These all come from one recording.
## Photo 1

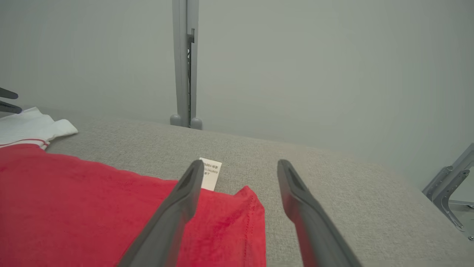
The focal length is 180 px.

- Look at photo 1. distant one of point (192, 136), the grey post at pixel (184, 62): The grey post at pixel (184, 62).
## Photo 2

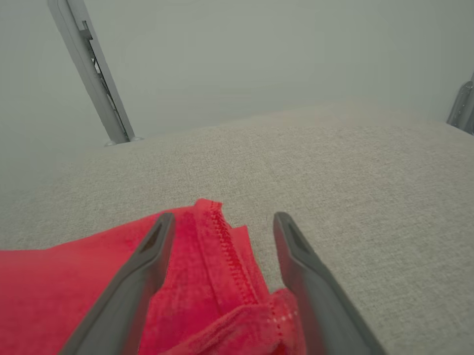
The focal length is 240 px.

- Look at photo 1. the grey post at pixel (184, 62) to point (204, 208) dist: 502 mm.
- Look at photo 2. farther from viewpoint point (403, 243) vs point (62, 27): Point (62, 27).
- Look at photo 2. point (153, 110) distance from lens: 597 mm.
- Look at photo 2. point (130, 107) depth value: 584 mm.
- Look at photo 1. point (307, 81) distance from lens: 523 mm.
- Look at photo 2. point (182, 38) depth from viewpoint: 529 mm.
